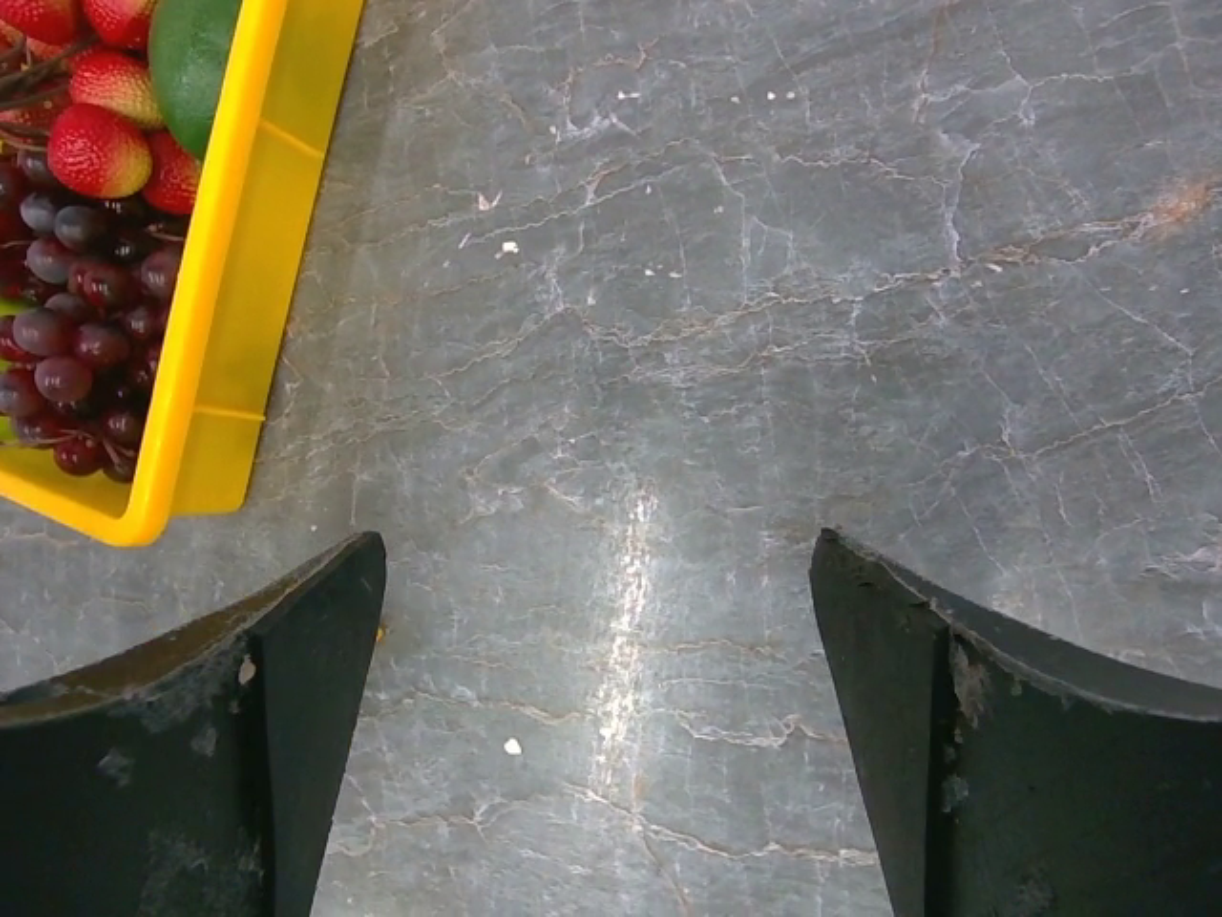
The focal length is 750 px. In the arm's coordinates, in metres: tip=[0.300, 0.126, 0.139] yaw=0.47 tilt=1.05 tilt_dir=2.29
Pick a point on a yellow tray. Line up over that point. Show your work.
Yellow tray: at (291, 52)
Going straight down, the gripper lands at: (742, 547)
Error right in the image ≈ -0.177 m
Error up in the image ≈ 0.211 m
Image right, in the arm's axes = (cos(yaw), sin(yaw)) = (cos(0.47), sin(0.47)) = (0.892, 0.453)
Image up, in the arm's axes = (-sin(yaw), cos(yaw)) = (-0.453, 0.892)
Move = error right × image right + error up × image up = -0.177 × (0.892, 0.453) + 0.211 × (-0.453, 0.892) = (-0.253, 0.108) m
Goal = tip + move = (0.300, 0.126) + (-0.253, 0.108) = (0.047, 0.234) m
Length of the move = √((-0.253)² + 0.108²) = 0.275 m
Lined up already (within 0.02 m)? 0.275 ≥ 0.02, so no
